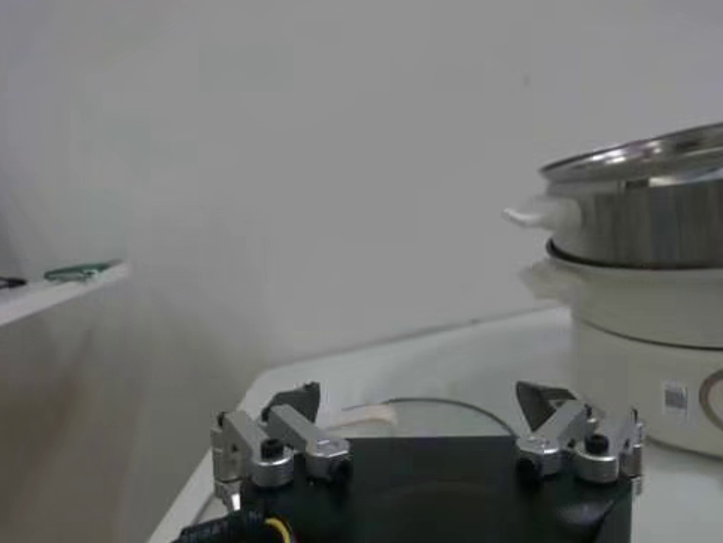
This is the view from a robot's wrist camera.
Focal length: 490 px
**Question:** From this vantage point, how far off is pixel (x=403, y=378)? Roughly is fine.
**Answer:** Approximately 605 mm

**Question:** Would you say pixel (x=483, y=23) or pixel (x=613, y=218) is farther from the camera?
**Answer:** Pixel (x=483, y=23)

**Question:** Ranking pixel (x=409, y=388) and pixel (x=395, y=257) by distance from the camera, which comes out farther?
**Answer:** Pixel (x=395, y=257)

**Question:** Tell which is farther away: pixel (x=558, y=105) or pixel (x=708, y=397).
**Answer:** Pixel (x=558, y=105)

